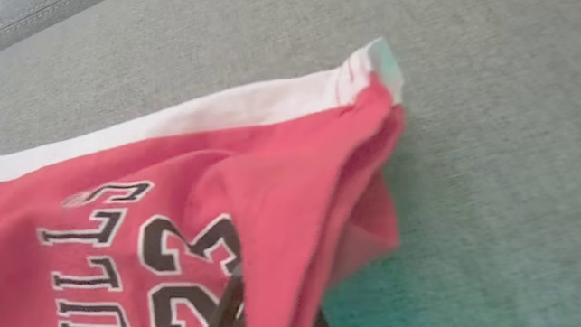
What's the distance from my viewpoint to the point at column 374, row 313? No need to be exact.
12 centimeters

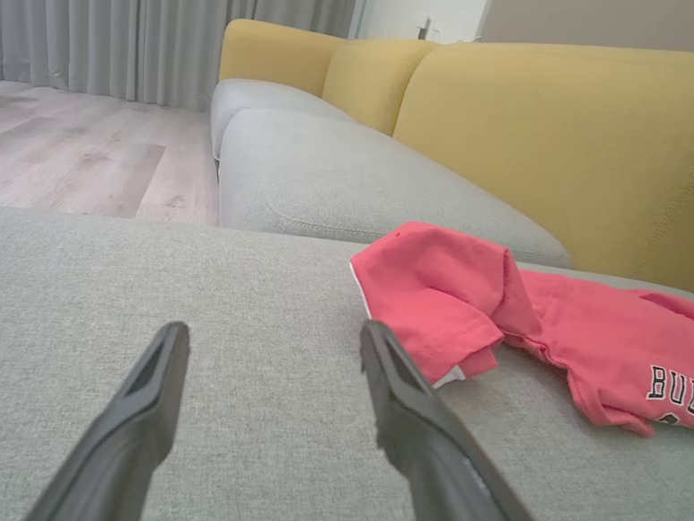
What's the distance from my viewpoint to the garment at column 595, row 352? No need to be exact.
29 centimeters

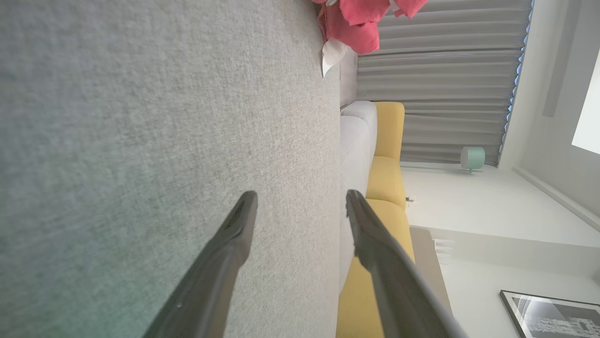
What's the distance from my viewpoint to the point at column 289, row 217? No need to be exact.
19 centimeters

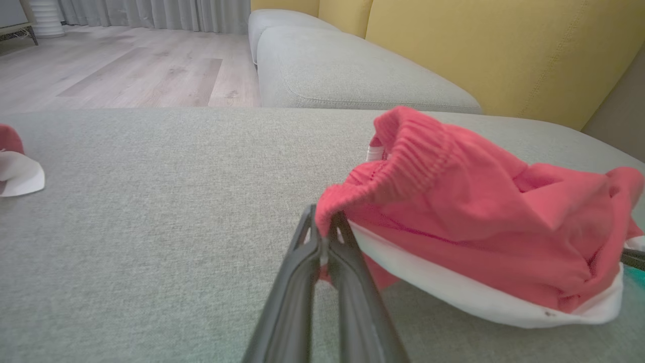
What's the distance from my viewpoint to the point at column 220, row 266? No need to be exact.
14 centimeters

